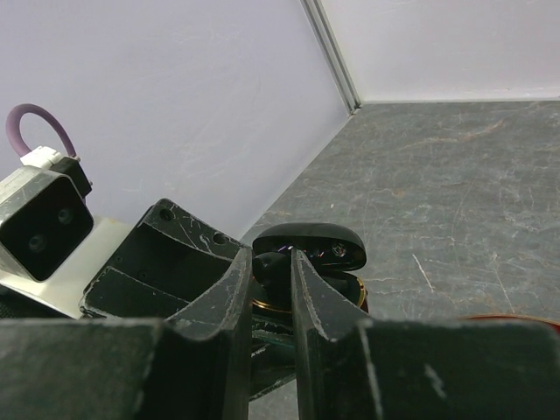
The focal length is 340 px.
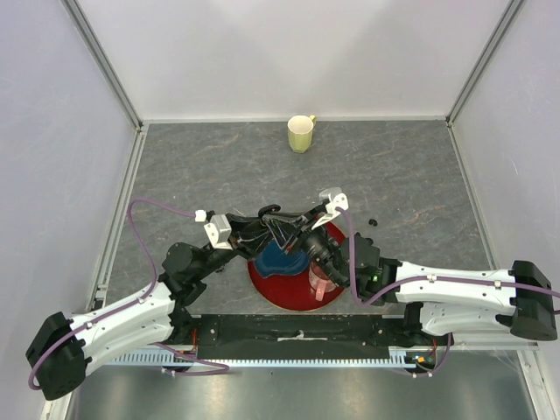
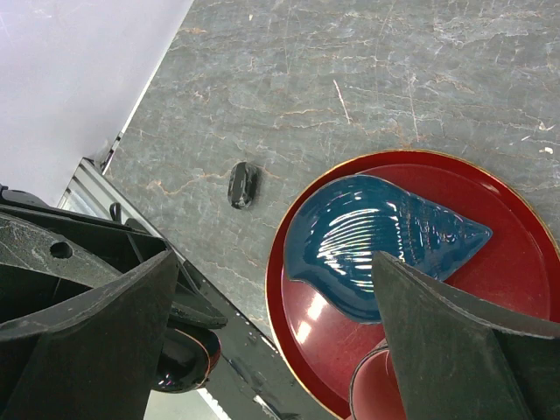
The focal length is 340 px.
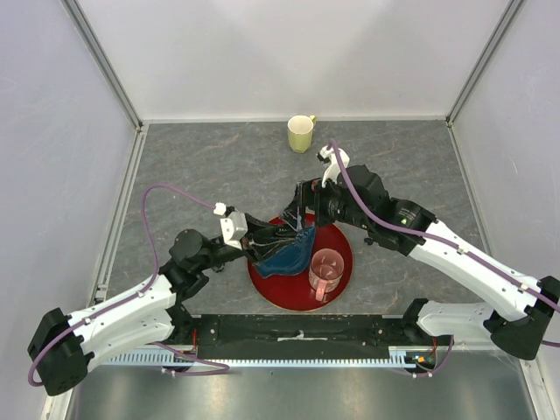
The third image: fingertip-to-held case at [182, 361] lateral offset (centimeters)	left 3.8
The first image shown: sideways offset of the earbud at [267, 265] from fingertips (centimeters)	left 0.3
